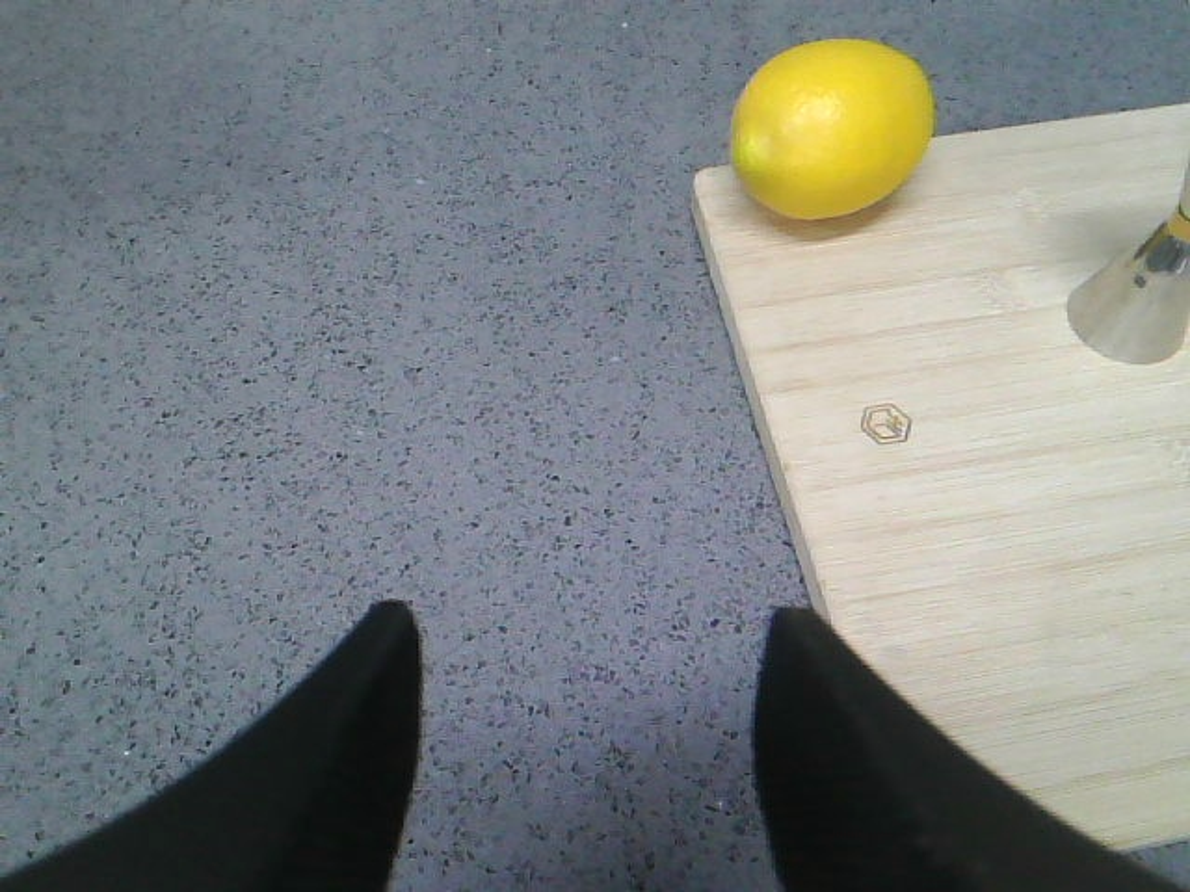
> To make space for a caption beside the jigger, away from the lemon, should the image be padded on the right or left edge?
right
> Putting the jigger into the spot the lemon currently occupies means moving it which way in the image, right or left?
left
> If you rotated this photo by 180 degrees, would the jigger be the lower of the two, compared with the lemon?
no
